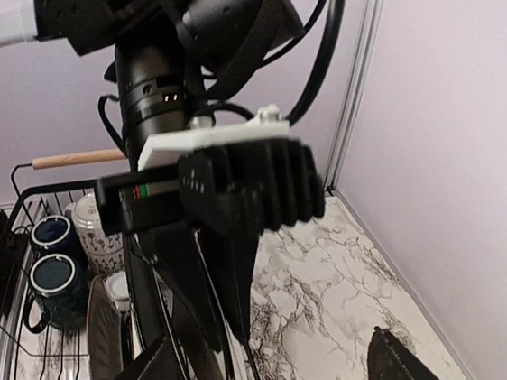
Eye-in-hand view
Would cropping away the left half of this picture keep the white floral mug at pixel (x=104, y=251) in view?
no
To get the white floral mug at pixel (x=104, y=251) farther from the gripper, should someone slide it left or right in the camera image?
left
